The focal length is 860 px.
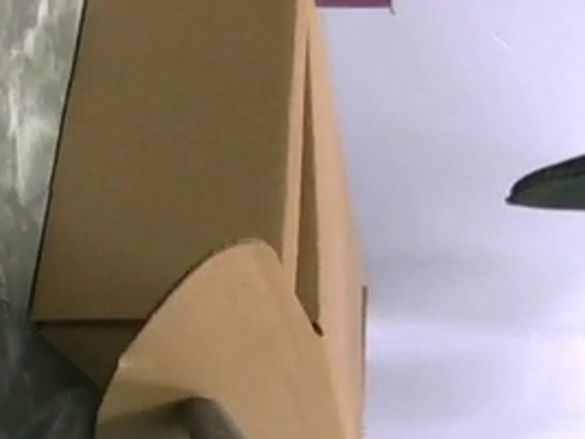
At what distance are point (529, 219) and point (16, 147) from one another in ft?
2.253

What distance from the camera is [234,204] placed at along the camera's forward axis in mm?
172

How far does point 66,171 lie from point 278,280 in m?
0.052

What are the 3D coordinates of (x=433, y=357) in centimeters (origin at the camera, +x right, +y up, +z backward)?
(13.7, -13.7, -86.3)

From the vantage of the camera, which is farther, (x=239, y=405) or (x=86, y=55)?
(x=86, y=55)

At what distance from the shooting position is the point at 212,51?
19.2cm

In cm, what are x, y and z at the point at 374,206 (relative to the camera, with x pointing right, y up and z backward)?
(7.3, 1.0, -81.2)

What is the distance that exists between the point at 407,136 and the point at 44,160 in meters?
0.629

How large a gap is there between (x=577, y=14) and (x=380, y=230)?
23.9cm

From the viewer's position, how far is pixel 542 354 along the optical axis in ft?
2.775

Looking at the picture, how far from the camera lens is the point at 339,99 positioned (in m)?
0.778

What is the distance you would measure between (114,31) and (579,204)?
0.154 meters

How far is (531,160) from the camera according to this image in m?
0.782

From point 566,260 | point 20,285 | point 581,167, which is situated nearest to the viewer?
point 20,285

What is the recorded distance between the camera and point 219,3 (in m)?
0.198

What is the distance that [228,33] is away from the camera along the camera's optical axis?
0.635 feet

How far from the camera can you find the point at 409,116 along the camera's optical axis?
2.555 feet

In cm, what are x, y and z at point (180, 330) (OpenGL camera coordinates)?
(-1.9, -1.9, -14.3)

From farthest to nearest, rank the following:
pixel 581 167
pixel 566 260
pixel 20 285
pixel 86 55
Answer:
pixel 566 260, pixel 581 167, pixel 86 55, pixel 20 285

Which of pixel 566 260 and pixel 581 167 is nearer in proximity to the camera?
pixel 581 167

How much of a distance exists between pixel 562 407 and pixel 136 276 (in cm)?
77.5

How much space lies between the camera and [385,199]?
0.809 meters
